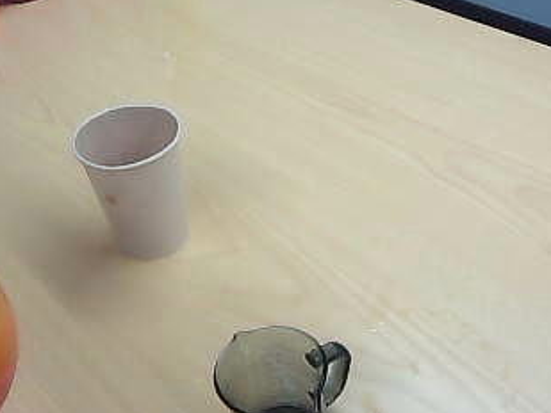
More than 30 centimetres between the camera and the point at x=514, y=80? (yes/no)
yes
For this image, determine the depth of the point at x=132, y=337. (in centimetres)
It's about 53.2 centimetres away.
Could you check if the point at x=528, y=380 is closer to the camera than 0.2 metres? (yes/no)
no
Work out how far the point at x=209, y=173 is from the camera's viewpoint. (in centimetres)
Depth: 65.8 centimetres.
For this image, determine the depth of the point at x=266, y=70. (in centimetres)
I'd estimate 77.7 centimetres.
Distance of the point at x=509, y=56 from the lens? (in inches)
That's 29.3 inches.
